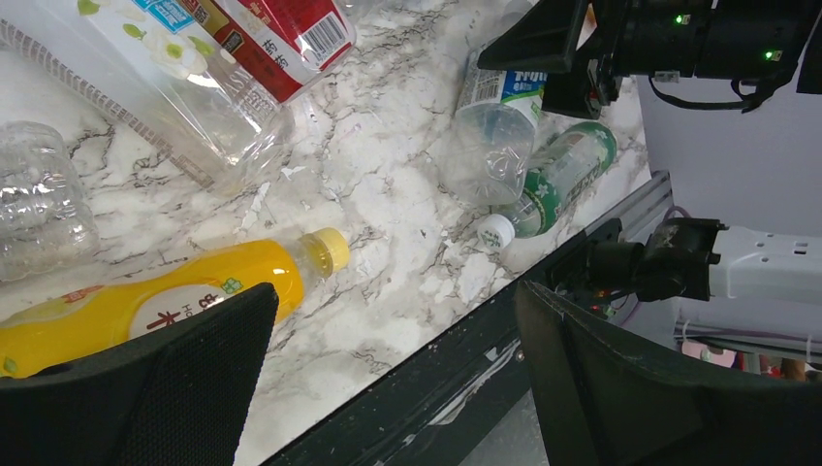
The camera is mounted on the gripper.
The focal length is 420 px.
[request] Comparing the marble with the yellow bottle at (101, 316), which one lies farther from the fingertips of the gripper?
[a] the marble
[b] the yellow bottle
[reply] a
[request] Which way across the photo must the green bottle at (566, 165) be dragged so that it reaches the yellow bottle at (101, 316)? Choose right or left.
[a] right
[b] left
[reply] b
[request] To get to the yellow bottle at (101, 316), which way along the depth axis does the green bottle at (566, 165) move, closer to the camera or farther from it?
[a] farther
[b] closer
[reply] b
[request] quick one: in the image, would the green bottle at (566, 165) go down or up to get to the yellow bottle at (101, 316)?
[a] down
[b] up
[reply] a
